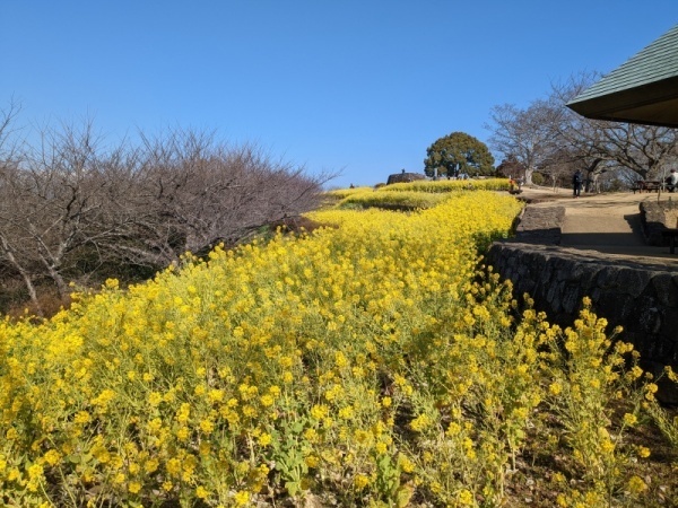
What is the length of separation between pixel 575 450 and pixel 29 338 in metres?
4.54

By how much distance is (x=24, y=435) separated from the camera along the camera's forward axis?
2.69 meters

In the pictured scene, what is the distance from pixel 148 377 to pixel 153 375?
0.91 feet

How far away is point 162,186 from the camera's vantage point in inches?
384

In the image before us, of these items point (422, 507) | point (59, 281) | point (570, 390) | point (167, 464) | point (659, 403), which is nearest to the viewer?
point (167, 464)

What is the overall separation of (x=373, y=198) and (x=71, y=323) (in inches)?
882

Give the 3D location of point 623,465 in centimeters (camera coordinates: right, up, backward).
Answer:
(153, -114, -262)

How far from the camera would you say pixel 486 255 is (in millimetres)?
7930

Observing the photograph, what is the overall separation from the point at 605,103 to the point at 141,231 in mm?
8726

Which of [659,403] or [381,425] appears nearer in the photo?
[381,425]

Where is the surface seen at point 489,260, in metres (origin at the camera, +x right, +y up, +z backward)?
(2.31, -0.10, -7.46)

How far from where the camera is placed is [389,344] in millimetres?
3838

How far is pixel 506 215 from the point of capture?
1273 cm

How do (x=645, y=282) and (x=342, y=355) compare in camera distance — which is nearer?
(x=342, y=355)

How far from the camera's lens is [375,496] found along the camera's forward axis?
8.50 ft

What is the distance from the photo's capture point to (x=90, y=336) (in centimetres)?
388

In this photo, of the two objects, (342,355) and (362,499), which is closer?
(362,499)

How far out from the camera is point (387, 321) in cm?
411

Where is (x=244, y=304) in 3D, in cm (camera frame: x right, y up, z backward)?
(-81, -43, -418)

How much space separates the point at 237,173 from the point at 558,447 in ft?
34.1

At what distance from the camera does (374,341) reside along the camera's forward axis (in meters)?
4.00

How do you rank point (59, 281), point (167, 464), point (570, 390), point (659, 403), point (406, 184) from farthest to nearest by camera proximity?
point (406, 184), point (59, 281), point (659, 403), point (570, 390), point (167, 464)

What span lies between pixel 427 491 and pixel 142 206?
28.4 feet
